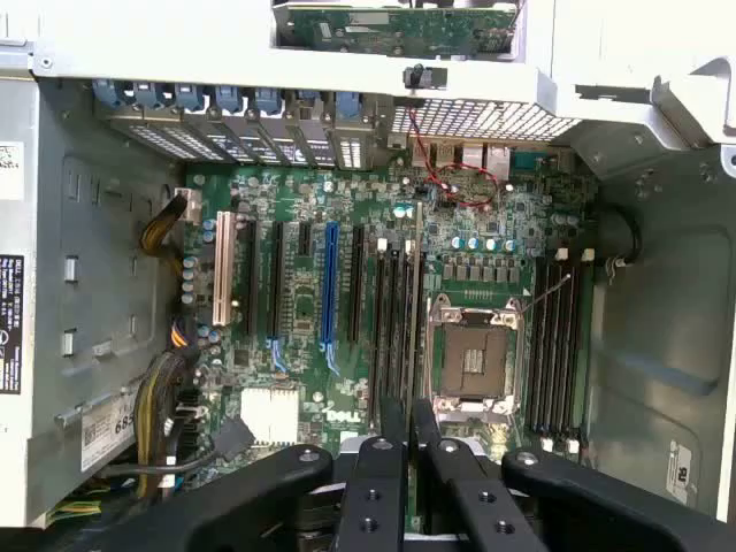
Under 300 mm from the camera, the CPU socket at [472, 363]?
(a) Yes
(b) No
(b) No
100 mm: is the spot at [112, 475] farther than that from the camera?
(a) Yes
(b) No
(a) Yes
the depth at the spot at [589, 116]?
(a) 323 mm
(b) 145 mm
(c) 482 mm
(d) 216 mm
(d) 216 mm
